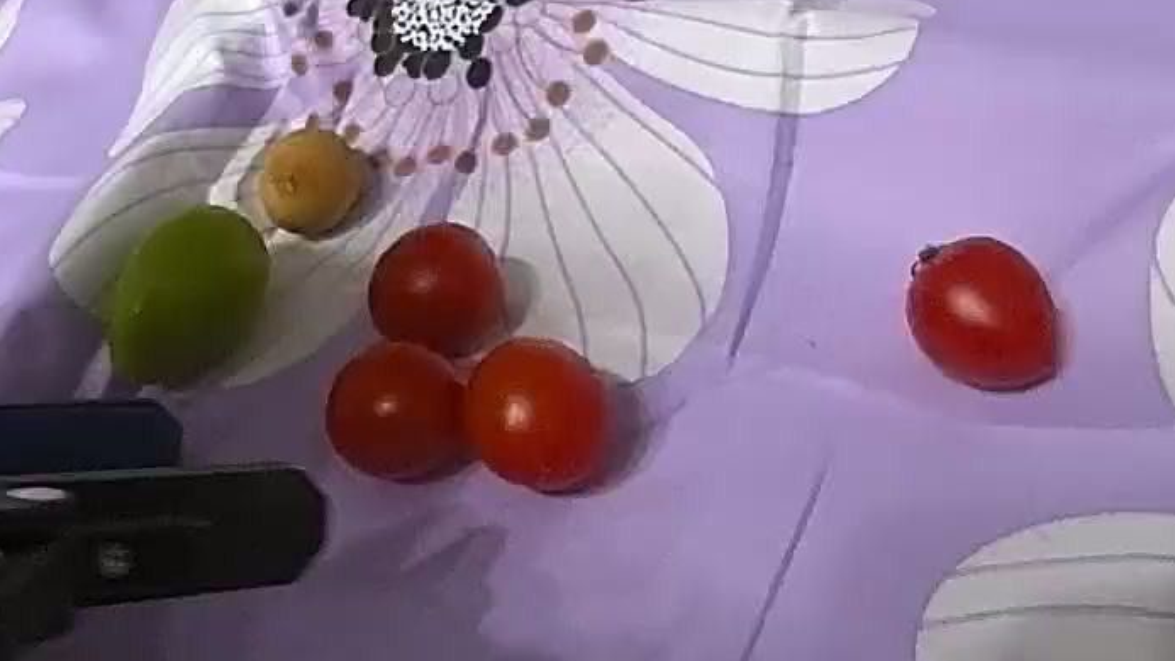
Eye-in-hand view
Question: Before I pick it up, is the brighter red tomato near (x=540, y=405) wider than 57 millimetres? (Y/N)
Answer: N

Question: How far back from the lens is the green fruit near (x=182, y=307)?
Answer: 22.1 centimetres

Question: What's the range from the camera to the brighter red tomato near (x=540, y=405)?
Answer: 18.7 centimetres

